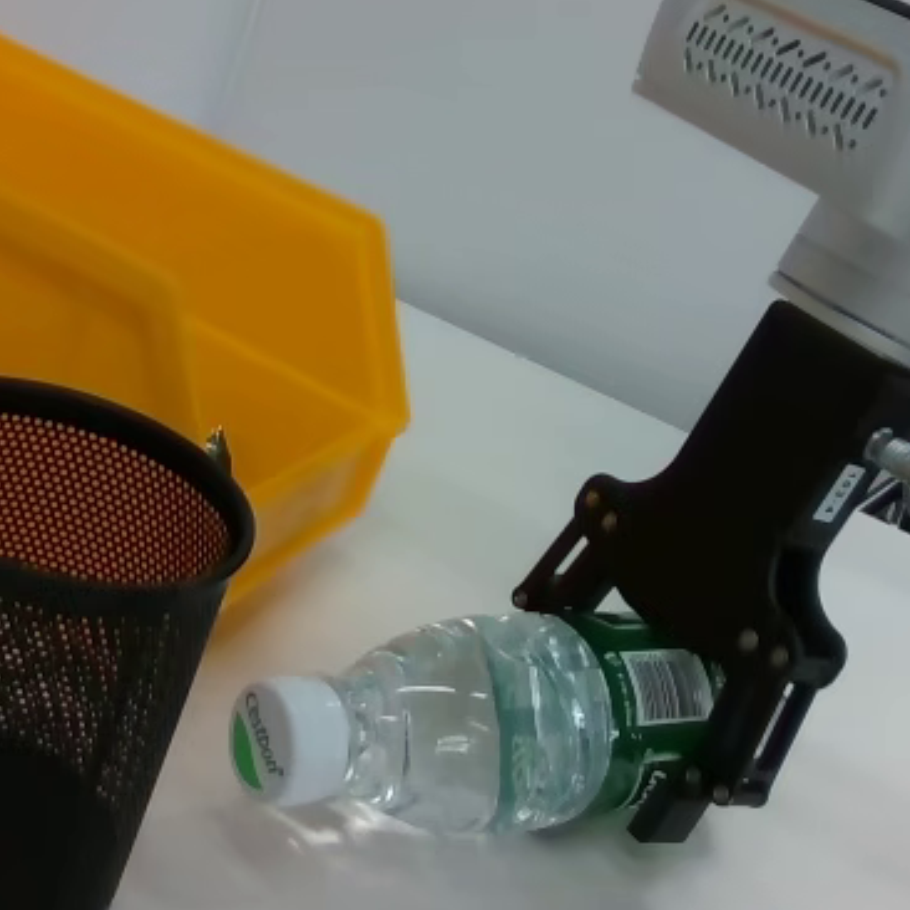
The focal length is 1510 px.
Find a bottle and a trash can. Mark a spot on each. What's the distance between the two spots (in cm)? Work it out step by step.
Bottle: pixel (456, 727), depth ~ 40.0 cm
Trash can: pixel (6, 252), depth ~ 40.6 cm
Difference in the image plane ~ 17.4 cm
Depth difference = 40.6 - 40.0 = 0.6 cm
Distance = sqrt(difference in the image plane**2 + depth difference**2) = sqrt(17.4**2 + 0.6**2) = 17.4 cm
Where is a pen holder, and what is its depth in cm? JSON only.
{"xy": [21, 677], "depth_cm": 28.9}
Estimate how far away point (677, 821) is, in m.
0.43
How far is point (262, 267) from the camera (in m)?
0.52
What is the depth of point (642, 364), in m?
0.84
